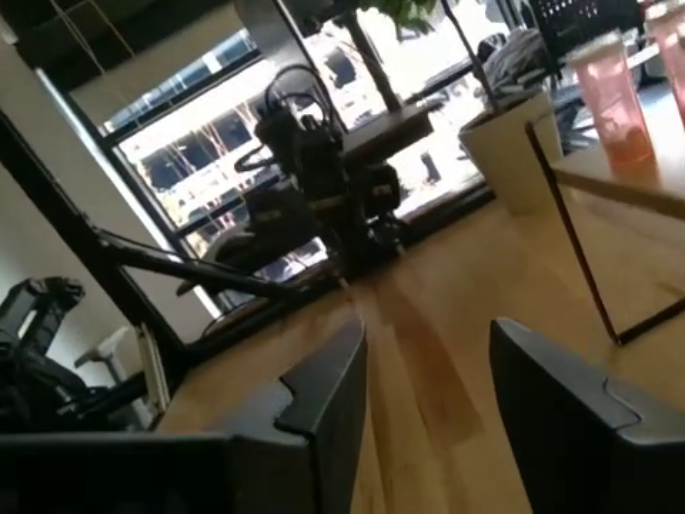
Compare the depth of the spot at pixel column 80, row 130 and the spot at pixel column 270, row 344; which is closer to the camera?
I'd say the spot at pixel column 270, row 344.
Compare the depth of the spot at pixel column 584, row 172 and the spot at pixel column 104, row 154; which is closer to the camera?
I'd say the spot at pixel column 584, row 172.
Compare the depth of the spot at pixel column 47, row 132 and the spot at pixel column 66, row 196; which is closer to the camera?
I'd say the spot at pixel column 66, row 196.
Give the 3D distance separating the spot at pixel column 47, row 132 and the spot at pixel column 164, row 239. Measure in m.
Close to 1.11 m.
